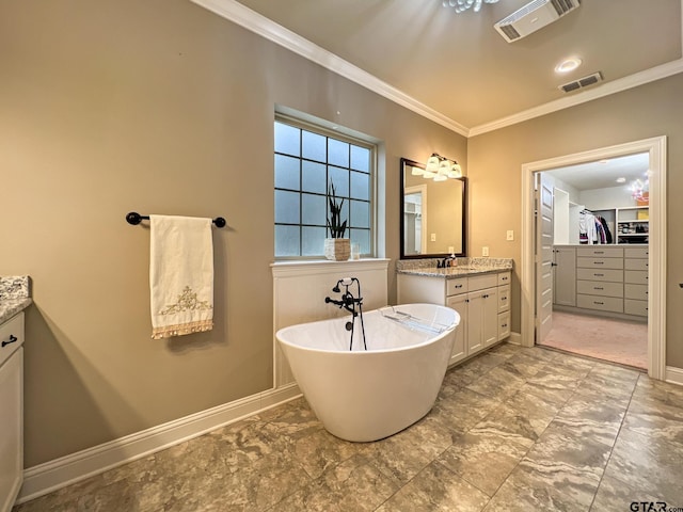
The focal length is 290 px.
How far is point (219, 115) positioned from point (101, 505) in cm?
208

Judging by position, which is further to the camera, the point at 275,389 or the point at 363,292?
the point at 363,292

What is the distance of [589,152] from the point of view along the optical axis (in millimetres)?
2779

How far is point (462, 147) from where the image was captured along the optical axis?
362 centimetres

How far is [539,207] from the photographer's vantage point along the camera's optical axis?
3.23m

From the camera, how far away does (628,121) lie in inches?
102

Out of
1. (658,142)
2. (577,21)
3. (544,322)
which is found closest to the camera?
(577,21)

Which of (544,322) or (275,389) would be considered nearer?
(275,389)

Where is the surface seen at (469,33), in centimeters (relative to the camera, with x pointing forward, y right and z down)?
(201, 89, -155)

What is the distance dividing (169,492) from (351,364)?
102 centimetres

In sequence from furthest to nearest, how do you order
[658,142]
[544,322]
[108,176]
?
[544,322]
[658,142]
[108,176]

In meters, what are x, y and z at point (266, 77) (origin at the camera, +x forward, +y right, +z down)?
(2.00, -0.52, -1.24)

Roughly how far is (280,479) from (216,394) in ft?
2.24

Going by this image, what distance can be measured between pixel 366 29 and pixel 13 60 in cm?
191

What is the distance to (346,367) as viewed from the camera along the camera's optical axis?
1.47 meters

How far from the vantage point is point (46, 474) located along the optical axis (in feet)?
4.43

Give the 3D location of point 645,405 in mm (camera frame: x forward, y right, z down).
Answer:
(2029, 2135, 1054)

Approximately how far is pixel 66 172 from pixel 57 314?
686mm

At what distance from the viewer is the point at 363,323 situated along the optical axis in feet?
7.52

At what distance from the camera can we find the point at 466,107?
121 inches

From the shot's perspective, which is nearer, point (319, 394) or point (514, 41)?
point (319, 394)

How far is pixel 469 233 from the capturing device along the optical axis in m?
3.68

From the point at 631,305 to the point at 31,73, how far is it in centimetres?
680
